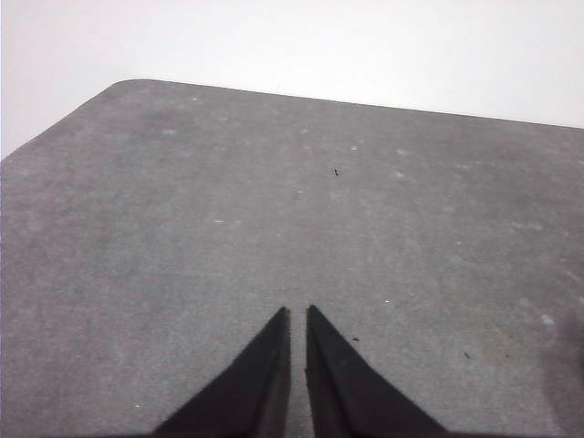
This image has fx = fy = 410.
From where the picture was taken, the surface at 78,155 is about 18in away.
The depth of the surface at 14,305 is 11in.
Straight-line distance, the surface at 528,61 to the surface at 248,48: 17in.
The image puts the surface at 510,421 at a depth of 9in.
The estimated depth of the surface at 557,118 from the camera is 28in.
